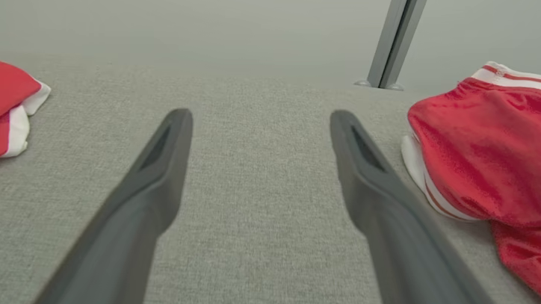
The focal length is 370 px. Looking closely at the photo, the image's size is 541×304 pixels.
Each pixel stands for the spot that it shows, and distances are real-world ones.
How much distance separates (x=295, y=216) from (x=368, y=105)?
0.19 meters

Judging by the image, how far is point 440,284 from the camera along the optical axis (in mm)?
62

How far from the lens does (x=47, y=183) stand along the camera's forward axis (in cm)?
25.3

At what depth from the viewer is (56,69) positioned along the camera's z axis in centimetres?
39.0

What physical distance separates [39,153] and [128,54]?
51.5cm

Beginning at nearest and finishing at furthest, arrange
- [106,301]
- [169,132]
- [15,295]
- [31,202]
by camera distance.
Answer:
[106,301], [169,132], [15,295], [31,202]

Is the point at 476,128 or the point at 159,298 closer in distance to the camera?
the point at 159,298

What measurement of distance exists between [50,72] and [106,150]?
0.17 meters

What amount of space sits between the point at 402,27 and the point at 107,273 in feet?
2.46

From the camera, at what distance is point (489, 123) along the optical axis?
0.833 ft

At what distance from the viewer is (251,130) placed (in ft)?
1.08

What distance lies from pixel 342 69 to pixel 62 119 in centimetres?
56.1

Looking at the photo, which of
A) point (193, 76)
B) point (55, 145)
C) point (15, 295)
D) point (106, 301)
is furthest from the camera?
point (193, 76)

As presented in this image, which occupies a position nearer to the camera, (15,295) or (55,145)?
(15,295)

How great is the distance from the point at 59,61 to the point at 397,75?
2.040ft

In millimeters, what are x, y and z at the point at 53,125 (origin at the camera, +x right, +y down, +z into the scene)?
(-181, -22, 305)

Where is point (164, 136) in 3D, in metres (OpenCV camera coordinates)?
(-0.026, -0.004, 0.091)

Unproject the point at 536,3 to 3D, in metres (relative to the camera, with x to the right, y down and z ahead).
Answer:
(0.511, -0.282, 0.654)

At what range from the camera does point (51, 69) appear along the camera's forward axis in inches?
15.32

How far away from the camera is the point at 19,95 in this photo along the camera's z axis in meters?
0.30

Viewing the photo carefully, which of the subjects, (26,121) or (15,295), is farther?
(26,121)

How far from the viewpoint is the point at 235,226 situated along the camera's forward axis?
0.24 metres

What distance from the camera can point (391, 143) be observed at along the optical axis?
338 mm
